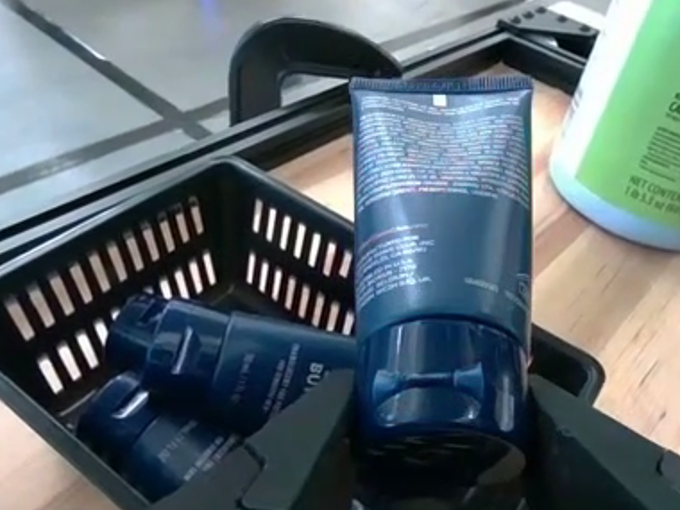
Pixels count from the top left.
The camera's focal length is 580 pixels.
Input: Edge to edge, how wide is the dark blue printed tube seen at (x=442, y=136), in cm?
Output: roughly 3.0 cm
Input: Could you estimate how far the dark blue printed tube seen at (x=442, y=136) is from the camera, in cm?
Output: roughly 10.4 cm
Input: Okay, and how long is the dark blue printed tube seen at (x=442, y=136), in cm?
Output: roughly 7.2 cm
